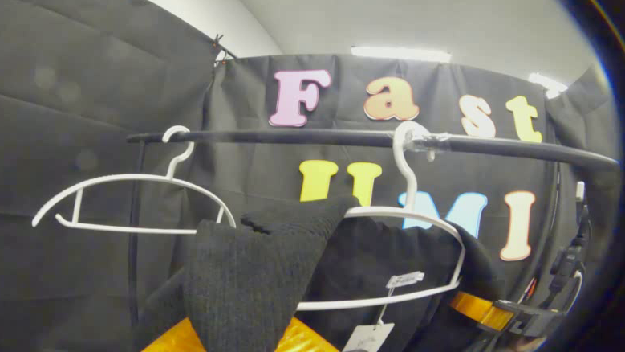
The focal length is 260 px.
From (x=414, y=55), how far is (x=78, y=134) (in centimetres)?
362.0

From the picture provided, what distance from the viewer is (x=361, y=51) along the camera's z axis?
10.211 feet

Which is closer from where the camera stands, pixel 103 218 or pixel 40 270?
pixel 40 270

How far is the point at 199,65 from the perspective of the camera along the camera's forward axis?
1.262 metres

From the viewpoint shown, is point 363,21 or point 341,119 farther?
point 363,21

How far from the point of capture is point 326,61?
1131mm

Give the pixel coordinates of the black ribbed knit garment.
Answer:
[243,286]

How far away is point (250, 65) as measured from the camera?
126.8 centimetres

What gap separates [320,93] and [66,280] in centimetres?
136.8

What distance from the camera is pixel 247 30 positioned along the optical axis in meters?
2.387

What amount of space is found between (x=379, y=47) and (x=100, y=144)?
341.7 cm

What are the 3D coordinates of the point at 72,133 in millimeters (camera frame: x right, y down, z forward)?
(-793, -163, 570)

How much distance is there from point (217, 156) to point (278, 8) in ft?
8.120

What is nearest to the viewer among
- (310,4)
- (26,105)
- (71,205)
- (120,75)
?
(26,105)

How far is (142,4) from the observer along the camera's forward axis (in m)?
0.775

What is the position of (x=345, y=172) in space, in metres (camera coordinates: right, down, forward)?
(0.127, -0.015, 0.978)

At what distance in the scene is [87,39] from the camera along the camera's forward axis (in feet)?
1.813

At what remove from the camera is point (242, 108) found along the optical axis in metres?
1.233
